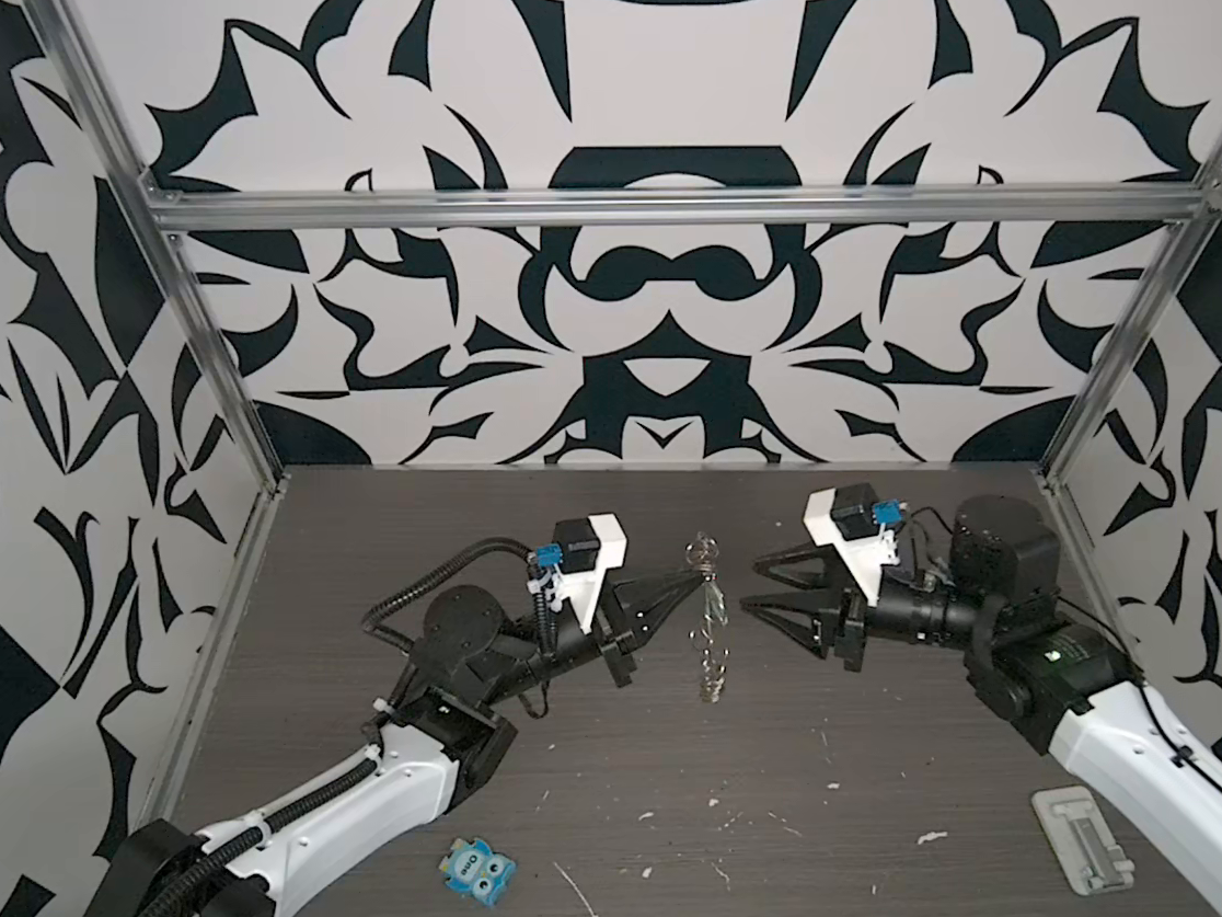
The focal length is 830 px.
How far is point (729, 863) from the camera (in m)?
0.88
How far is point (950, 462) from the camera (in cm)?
127.4
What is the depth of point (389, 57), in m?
0.83
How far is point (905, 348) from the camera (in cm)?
112.6
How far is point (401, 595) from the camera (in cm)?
50.5
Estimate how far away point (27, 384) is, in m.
0.78
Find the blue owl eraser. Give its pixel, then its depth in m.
(474, 868), 0.850 m
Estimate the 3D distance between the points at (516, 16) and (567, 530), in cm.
55.1
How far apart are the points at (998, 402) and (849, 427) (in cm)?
20.9
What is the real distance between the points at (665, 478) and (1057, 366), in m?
0.56
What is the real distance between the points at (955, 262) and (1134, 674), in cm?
66.1
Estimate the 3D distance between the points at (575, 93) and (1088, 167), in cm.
57.8
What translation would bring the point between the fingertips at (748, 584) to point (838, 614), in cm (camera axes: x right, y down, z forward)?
5.7, 1.9, -7.3
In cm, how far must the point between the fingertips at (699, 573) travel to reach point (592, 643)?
10.7
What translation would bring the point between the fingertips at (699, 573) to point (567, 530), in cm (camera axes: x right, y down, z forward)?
-10.2, -3.3, -8.4
